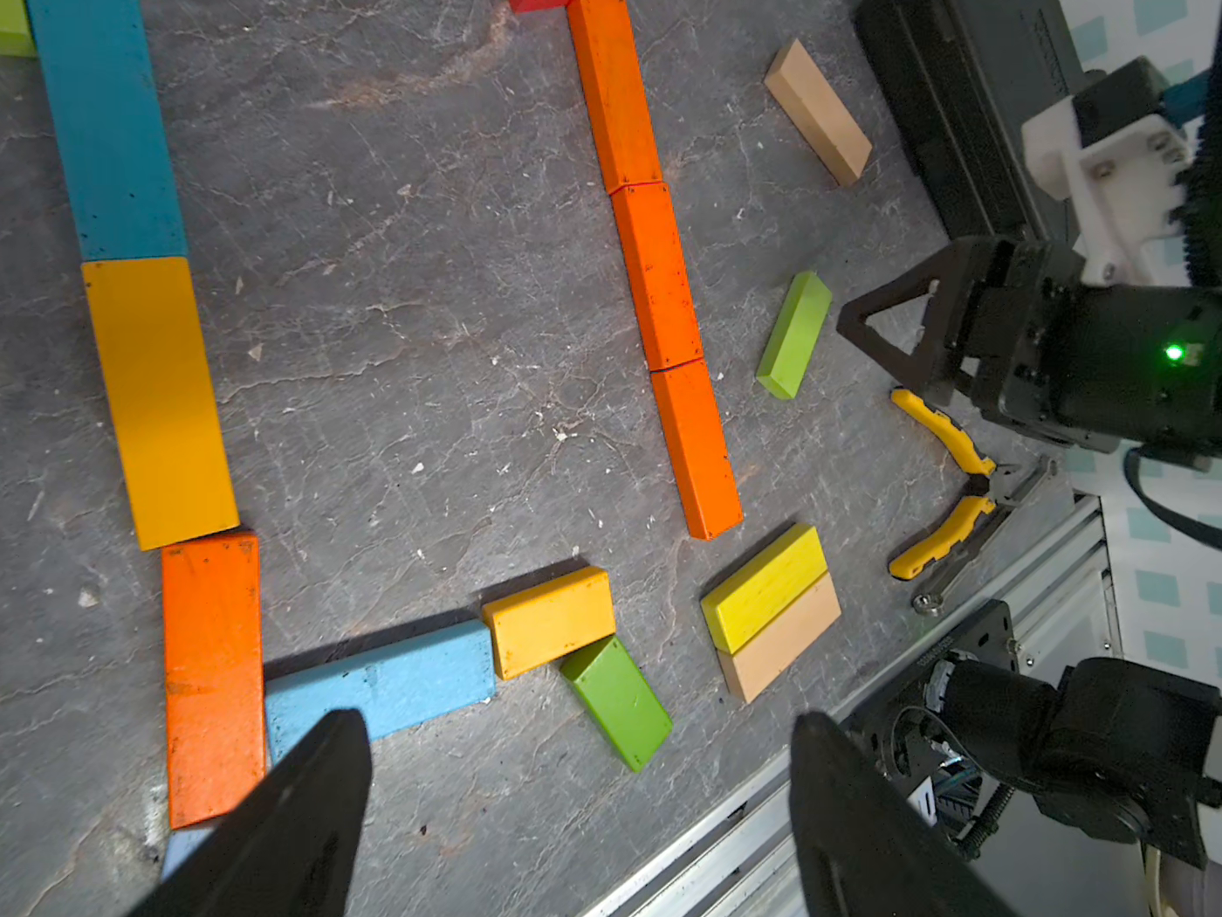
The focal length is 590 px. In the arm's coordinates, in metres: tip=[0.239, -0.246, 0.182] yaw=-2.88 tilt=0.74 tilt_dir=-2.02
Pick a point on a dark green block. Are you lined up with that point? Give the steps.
Dark green block: at (599, 667)
Spot straight below the gripper: (366, 571)
Error right in the image ≈ 0.104 m
Error up in the image ≈ -0.049 m
Image right, in the arm's axes = (cos(yaw), sin(yaw)) = (cos(-2.88), sin(-2.88)) = (-0.966, -0.259)
Image up, in the arm's axes = (-sin(yaw), cos(yaw)) = (0.259, -0.966)
Move = error right * image right + error up * image up = 0.104 * (-0.966, -0.259) + (-0.049) * (0.259, -0.966) = (-0.113, 0.020) m
Target = tip + move = (0.239, -0.246) + (-0.113, 0.020) = (0.126, -0.226) m
Length of the move = sqrt((-0.113)^2 + 0.020^2) = 0.115 m
Lined up (within 0.02 m)? 0.115 >= 0.02, so no
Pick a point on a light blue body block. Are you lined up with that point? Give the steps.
Light blue body block: at (81, 2)
Spot straight below the gripper: (366, 571)
Error right in the image ≈ -0.096 m
Error up in the image ≈ 0.182 m
Image right, in the arm's axes = (cos(yaw), sin(yaw)) = (cos(-2.88), sin(-2.88)) = (-0.966, -0.259)
Image up, in the arm's axes = (-sin(yaw), cos(yaw)) = (0.259, -0.966)
Move = error right * image right + error up * image up = -0.096 * (-0.966, -0.259) + 0.182 * (0.259, -0.966) = (0.140, -0.151) m
Target = tip + move = (0.239, -0.246) + (0.140, -0.151) = (0.379, -0.397) m
Length of the move = sqrt(0.140^2 + (-0.151)^2) = 0.206 m
Lined up (within 0.02 m)? 0.206 >= 0.02, so no
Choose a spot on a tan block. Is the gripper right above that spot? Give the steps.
Tan block: at (808, 99)
Spot straight below the gripper: (366, 571)
Error right in the image ≈ 0.260 m
Error up in the image ≈ 0.255 m
Image right, in the arm's axes = (cos(yaw), sin(yaw)) = (cos(-2.88), sin(-2.88)) = (-0.966, -0.259)
Image up, in the arm's axes = (-sin(yaw), cos(yaw)) = (0.259, -0.966)
Move = error right * image right + error up * image up = 0.260 * (-0.966, -0.259) + 0.255 * (0.259, -0.966) = (-0.185, -0.314) m
Target = tip + move = (0.239, -0.246) + (-0.185, -0.314) = (0.054, -0.560) m
Length of the move = sqrt((-0.185)^2 + (-0.314)^2) = 0.364 m
Lined up (within 0.02 m)? 0.364 >= 0.02, so no
